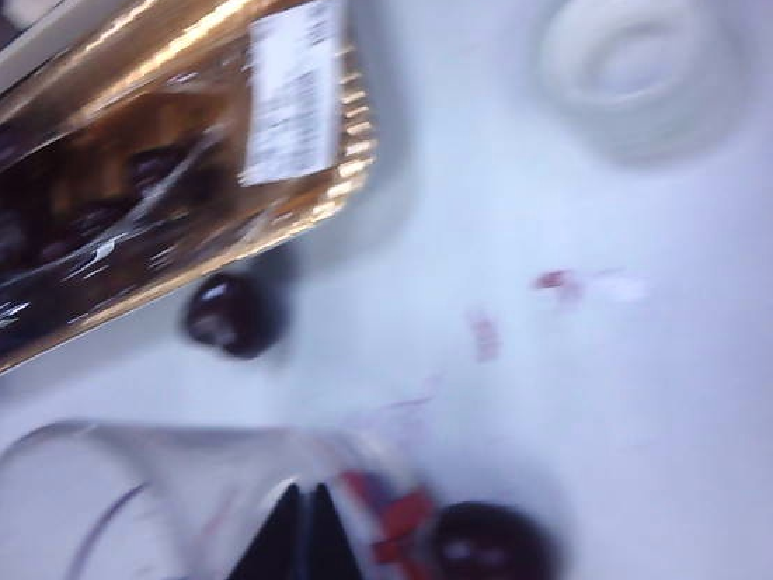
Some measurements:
> Relative to the gripper, is the white round lid at x=639, y=54 positioned on the left or the right in this image?
Right.
> Where is the cherry at x=491, y=545 vertically in the frame compared to the white round lid at x=639, y=54, up or down?
Down.
> In the photo, does the cherry at x=491, y=545 need to be moved right or left to come in line with the stationary gripper?
Left.
